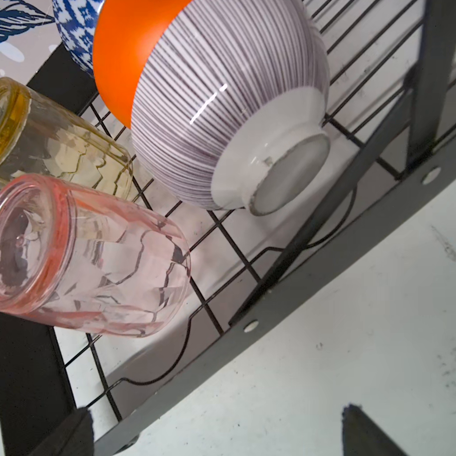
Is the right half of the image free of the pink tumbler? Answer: Yes.
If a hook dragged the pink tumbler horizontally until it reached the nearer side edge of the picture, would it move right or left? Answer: Left.
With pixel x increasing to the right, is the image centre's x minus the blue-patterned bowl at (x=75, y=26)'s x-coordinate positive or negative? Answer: Positive.
